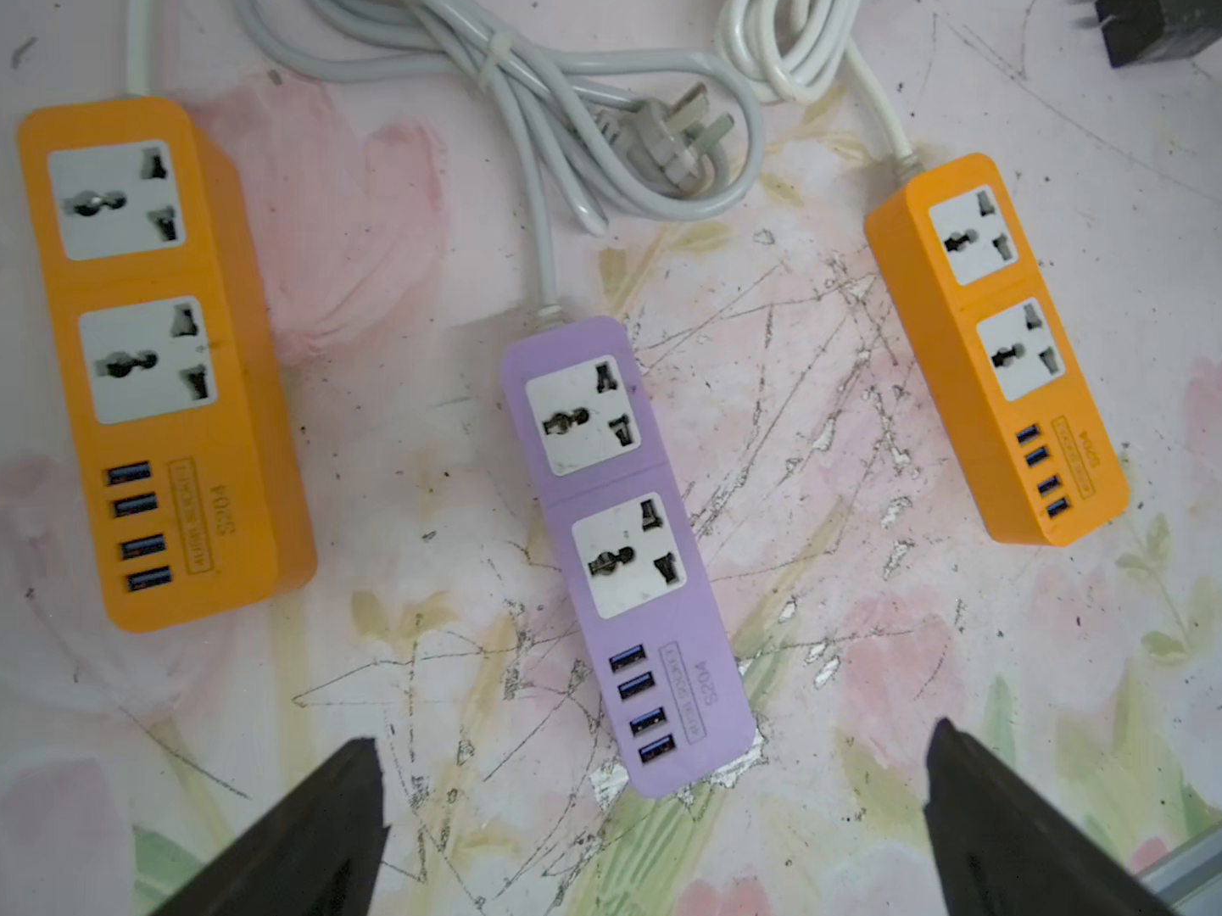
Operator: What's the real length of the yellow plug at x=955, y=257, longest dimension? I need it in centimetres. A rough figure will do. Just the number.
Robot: 16
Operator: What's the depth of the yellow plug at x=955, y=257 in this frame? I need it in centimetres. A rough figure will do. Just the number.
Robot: 24
